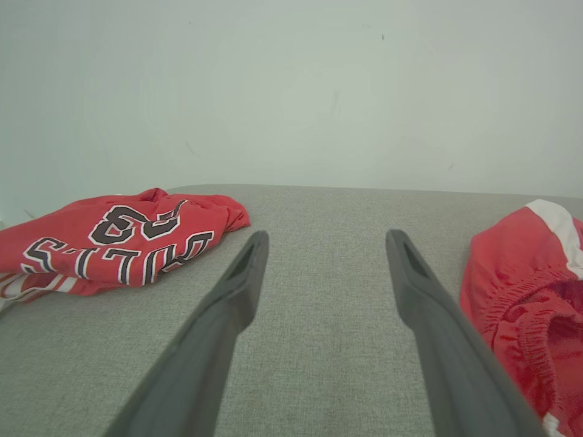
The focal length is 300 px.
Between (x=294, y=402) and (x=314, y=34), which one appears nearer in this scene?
(x=294, y=402)

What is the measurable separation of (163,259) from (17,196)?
76.1 centimetres

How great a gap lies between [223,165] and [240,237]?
1.221ft

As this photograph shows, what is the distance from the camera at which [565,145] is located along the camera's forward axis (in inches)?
22.59

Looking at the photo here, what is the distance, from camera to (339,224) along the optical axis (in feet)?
1.204

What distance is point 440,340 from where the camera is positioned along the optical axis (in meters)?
0.066

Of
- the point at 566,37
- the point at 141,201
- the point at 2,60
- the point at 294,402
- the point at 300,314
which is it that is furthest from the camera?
the point at 2,60

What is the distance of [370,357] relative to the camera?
8.31 inches

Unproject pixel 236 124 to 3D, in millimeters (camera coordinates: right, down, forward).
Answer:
(-114, -197, 642)

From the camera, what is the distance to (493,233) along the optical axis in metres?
0.280

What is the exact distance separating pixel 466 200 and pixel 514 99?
0.304 metres

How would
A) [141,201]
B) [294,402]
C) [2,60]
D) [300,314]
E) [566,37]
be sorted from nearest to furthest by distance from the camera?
1. [294,402]
2. [300,314]
3. [141,201]
4. [566,37]
5. [2,60]

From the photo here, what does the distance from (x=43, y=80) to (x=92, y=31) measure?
158 millimetres

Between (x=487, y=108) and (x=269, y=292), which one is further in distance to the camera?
(x=487, y=108)

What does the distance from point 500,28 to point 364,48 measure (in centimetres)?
25.5

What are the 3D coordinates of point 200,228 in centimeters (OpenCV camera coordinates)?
(-9.5, 1.1, 32.1)

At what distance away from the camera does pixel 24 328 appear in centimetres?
26.7

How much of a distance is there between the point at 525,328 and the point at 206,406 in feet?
0.663

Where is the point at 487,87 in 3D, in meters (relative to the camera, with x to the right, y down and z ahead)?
(0.391, -0.264, 0.552)

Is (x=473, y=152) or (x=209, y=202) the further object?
(x=473, y=152)

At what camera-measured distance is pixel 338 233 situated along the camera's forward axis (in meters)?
0.349

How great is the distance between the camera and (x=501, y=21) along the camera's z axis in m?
0.505

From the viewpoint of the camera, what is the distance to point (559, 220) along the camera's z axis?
26.3 centimetres
